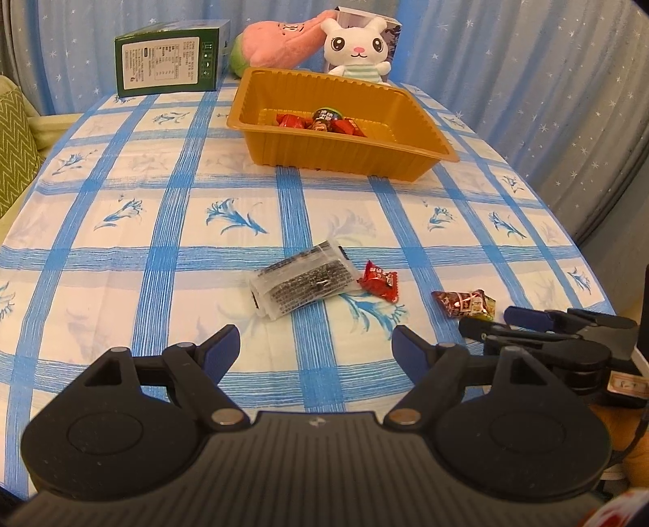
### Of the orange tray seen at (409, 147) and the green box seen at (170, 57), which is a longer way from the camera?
the green box

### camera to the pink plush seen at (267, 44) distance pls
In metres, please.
0.478 m

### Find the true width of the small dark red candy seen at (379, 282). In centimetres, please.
2.2 cm

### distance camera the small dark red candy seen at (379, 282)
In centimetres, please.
24.3 cm

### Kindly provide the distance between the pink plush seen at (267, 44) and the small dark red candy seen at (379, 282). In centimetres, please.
51.3 cm

